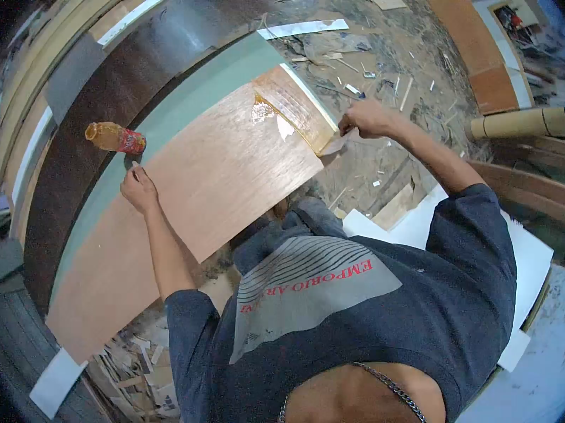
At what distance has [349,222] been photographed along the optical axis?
127.6 cm

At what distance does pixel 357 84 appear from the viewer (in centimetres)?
132.1

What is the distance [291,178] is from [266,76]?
27.8 cm

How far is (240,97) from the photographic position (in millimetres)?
482

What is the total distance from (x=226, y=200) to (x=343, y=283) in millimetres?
342

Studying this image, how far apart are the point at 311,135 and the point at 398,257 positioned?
36.5 centimetres

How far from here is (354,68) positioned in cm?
130.4

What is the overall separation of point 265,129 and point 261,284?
34.9cm

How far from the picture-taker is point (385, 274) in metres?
0.24

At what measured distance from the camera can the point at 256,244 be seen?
2.404ft

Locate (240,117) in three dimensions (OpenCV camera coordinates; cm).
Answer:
(-10.4, -22.9, 48.7)

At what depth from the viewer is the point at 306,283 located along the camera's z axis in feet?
0.99

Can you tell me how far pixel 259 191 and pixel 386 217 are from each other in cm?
134.3

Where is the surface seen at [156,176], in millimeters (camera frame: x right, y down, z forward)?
(-335, -94, 504)

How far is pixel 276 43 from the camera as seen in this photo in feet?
3.93

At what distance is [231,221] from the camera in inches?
20.09

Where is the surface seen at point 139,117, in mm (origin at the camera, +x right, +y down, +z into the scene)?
(-400, -259, 467)
